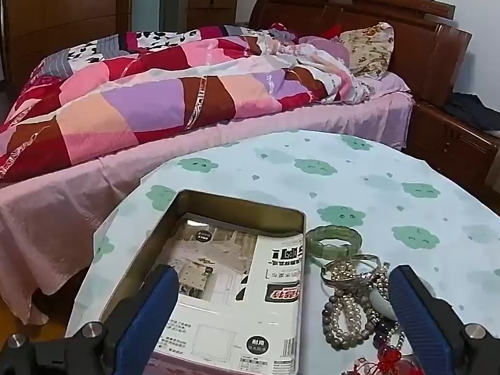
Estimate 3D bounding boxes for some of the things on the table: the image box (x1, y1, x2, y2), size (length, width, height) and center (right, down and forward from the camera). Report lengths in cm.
1. silver bangle: [321, 254, 381, 290], [7.4, 4.7, 1.8], [10.9, 8.9, 29.4] cm
2. green jade bangle: [306, 225, 362, 260], [6.0, 5.0, 1.9], [9.4, 6.4, 32.9] cm

